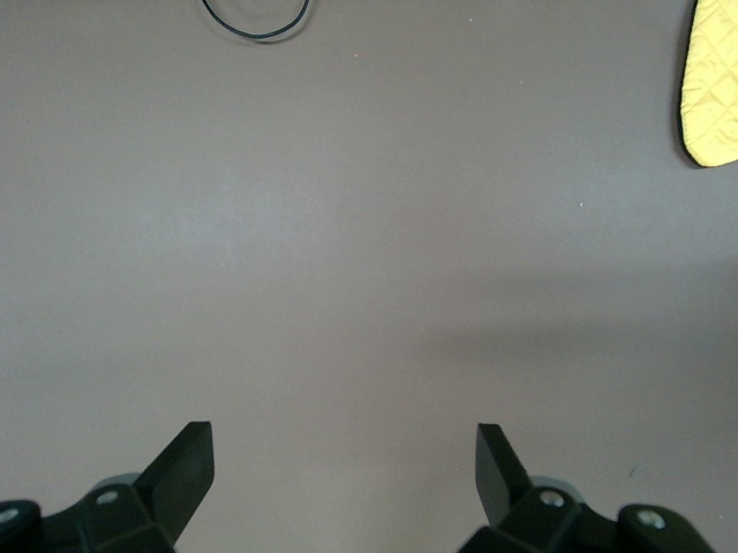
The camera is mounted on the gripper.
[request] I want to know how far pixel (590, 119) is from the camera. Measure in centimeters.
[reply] 58.3
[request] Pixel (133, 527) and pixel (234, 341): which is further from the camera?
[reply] pixel (234, 341)
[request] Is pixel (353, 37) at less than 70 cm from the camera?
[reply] yes
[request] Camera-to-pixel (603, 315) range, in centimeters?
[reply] 60.1
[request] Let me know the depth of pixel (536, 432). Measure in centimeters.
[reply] 61.4
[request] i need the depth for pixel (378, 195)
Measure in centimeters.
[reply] 59.5
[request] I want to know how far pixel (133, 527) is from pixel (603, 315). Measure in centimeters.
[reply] 62.5
